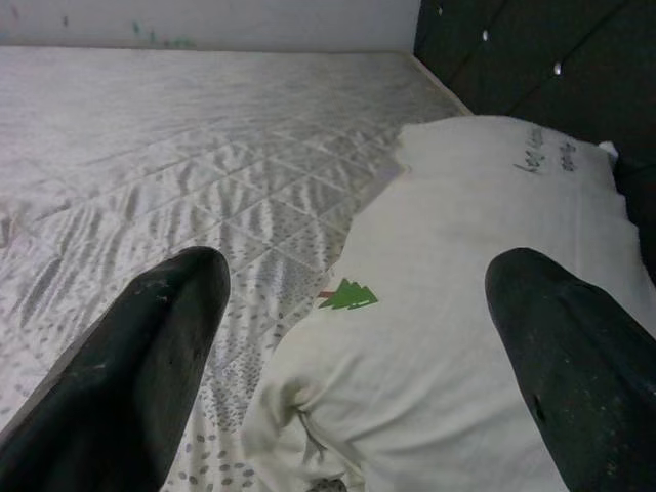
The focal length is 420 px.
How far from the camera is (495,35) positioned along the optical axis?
87.3cm

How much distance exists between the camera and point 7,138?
0.76 metres

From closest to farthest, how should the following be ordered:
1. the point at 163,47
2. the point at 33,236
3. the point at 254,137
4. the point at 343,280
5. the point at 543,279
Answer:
1. the point at 543,279
2. the point at 343,280
3. the point at 33,236
4. the point at 254,137
5. the point at 163,47

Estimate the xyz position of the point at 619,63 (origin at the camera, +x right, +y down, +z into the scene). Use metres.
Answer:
(0.402, -0.258, 0.591)

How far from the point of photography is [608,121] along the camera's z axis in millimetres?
615

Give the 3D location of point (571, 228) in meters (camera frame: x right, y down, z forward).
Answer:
(0.219, -0.017, 0.386)

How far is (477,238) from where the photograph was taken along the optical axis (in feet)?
1.21

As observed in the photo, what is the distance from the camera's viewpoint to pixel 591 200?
1.434 feet

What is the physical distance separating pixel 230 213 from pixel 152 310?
0.58 metres

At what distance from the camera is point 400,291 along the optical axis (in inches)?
13.39

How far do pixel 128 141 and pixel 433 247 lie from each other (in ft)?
2.14

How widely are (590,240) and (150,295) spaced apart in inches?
16.03

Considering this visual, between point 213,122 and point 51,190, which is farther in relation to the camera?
point 213,122

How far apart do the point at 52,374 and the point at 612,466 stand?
0.271 ft

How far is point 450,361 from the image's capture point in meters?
0.29

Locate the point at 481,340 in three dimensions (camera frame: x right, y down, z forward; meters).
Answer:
(0.105, 0.068, 0.300)

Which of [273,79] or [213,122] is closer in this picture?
[213,122]

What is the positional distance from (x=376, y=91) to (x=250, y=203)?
571 millimetres

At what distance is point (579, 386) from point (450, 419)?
0.775 ft

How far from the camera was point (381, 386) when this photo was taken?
0.984ft

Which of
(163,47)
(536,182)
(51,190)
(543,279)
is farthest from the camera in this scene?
(163,47)

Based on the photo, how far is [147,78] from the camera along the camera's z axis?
40.44 inches
